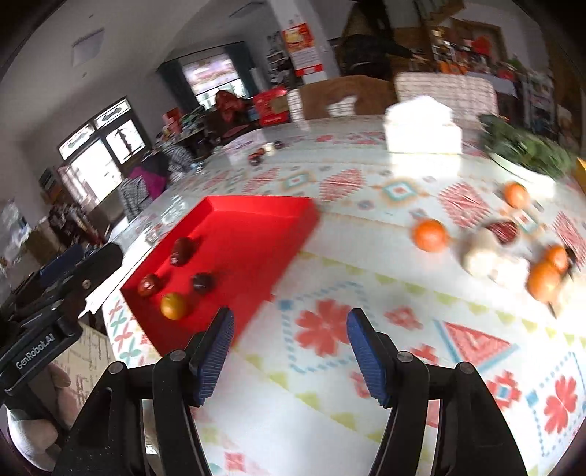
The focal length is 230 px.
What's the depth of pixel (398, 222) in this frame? About 23.4 centimeters
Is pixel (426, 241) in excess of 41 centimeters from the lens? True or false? False
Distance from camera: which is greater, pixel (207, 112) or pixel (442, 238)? Pixel (207, 112)
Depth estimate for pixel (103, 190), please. About 338.4 centimeters
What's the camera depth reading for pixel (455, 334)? About 13.1 centimeters
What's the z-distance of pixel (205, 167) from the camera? About 72.3 centimeters
